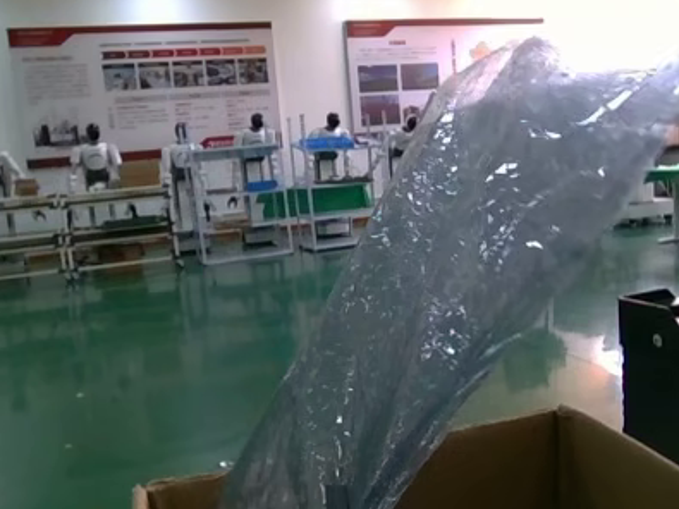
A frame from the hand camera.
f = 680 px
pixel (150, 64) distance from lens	712 cm
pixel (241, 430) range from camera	254 cm
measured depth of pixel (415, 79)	777 cm
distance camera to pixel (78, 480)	221 cm
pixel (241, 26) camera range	739 cm
